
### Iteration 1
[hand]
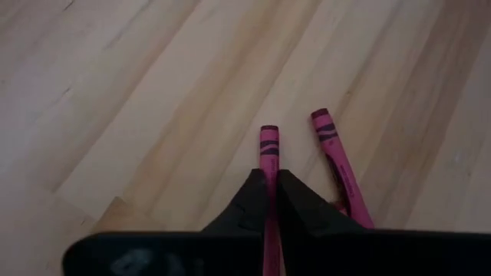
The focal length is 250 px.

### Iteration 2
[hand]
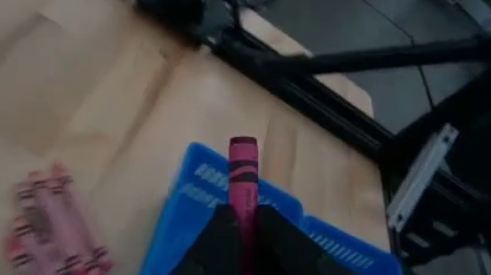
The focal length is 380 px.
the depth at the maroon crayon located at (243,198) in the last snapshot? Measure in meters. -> 0.100 meters.
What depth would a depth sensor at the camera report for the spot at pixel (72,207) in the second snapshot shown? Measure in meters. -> 0.265 meters.

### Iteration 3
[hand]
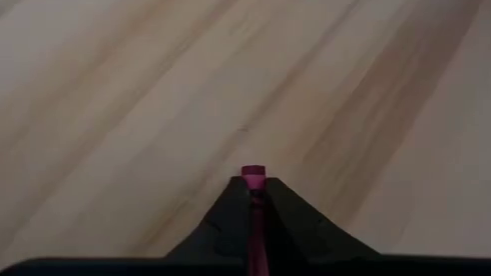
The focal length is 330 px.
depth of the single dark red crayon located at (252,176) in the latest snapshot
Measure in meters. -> 0.106 meters.
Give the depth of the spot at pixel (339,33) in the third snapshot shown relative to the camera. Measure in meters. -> 0.135 meters.
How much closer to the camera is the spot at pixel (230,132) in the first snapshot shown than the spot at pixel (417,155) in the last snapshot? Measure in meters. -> 0.025 meters.
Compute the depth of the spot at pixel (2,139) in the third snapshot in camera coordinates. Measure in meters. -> 0.095 meters.
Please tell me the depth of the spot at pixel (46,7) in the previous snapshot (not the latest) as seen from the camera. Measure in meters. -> 0.380 meters.
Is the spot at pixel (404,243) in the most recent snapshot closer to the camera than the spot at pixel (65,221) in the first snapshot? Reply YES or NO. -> NO.
